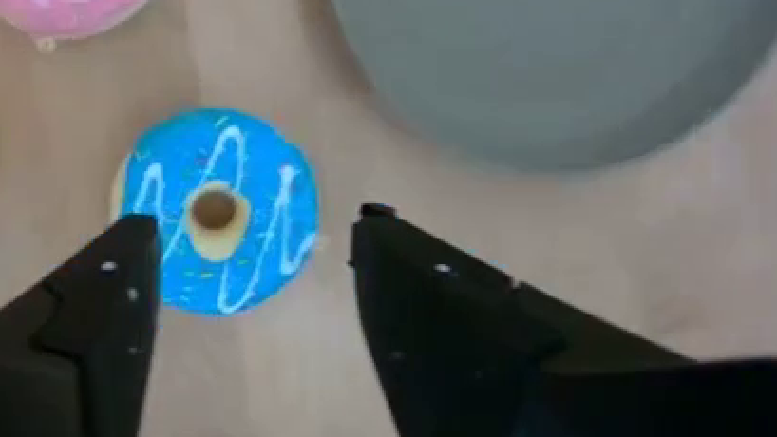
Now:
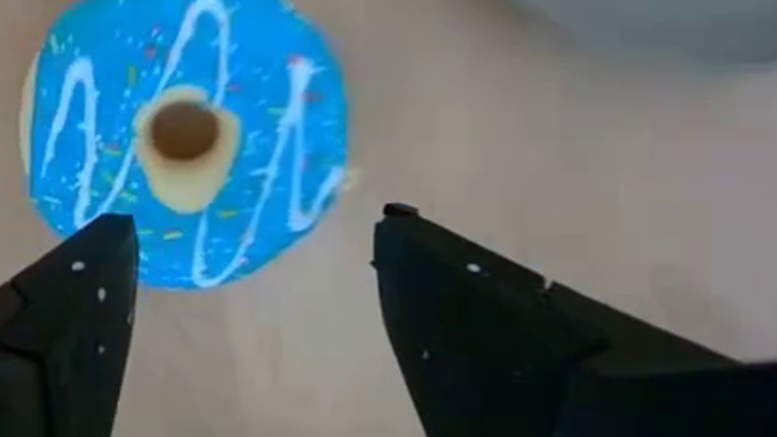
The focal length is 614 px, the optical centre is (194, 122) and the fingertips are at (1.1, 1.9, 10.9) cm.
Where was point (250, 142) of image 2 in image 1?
[256, 216]
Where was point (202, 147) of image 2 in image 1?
[226, 220]
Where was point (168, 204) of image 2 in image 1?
[204, 255]
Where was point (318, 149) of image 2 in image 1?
[298, 220]
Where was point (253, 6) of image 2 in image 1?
[258, 133]
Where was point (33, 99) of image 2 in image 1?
[123, 188]
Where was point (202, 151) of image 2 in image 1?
[226, 222]
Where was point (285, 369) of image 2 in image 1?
[281, 386]
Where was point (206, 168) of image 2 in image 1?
[228, 232]
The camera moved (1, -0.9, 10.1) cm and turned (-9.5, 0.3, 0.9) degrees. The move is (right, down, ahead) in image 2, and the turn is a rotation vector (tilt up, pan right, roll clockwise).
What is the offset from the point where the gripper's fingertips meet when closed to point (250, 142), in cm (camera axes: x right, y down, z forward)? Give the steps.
Same point in image 1: (256, 216)
Lens distortion: small
Without the rotation = (256, 216) rotated by (9.5, -0.3, -0.9) degrees = (253, 113)
Disparity in y = 113 - 142 = -29 px
Pixels from centre = 113 - 122 = -9 px
Depth = (focal length × move down - pixels from centre × move ahead) / disparity = (614 × (-0.9) - (-9) × 10.1) / (-29) = (-552.6 - (-90.9)) / (-29) = -461.7 / (-29) = 15.9 cm
Right of the camera = (x - centre x) × depth / focal length = (250 - 194) × 15.9 / 614 = 1.5 cm
Down from the camera = (y - centre y) × depth / focal length = (142 - 122) × 15.9 / 614 = 0.5 cm
From the fingertips = (right, down, depth) - fingertips = (1.5, 0.5, 15.9) - (1.1, 1.9, 10.9) = (0.4, -1.4, 5.0) cm
If I closed now, would that point be between the fingertips? no
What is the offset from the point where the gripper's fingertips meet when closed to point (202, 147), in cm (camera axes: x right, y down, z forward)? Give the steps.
Same point in image 1: (226, 220)
Lens distortion: small
Without the rotation = (226, 220) rotated by (9.5, -0.3, -0.9) degrees = (223, 117)
Disparity in y = 117 - 147 = -30 px
Pixels from centre = 117 - 122 = -5 px
Depth = (focal length × move down - pixels from centre × move ahead) / disparity = (614 × (-0.9) - (-5) × 10.1) / (-30) = (-552.6 - (-50.5)) / (-30) = -502.1 / (-30) = 16.7 cm
Right of the camera = (x - centre x) × depth / focal length = (202 - 194) × 16.7 / 614 = 0.2 cm
Down from the camera = (y - centre y) × depth / focal length = (147 - 122) × 16.7 / 614 = 0.7 cm
From the fingertips = (right, down, depth) - fingertips = (0.2, 0.7, 16.7) - (1.1, 1.9, 10.9) = (-0.9, -1.2, 5.8) cm
If I closed now, would that point be between the fingertips? no
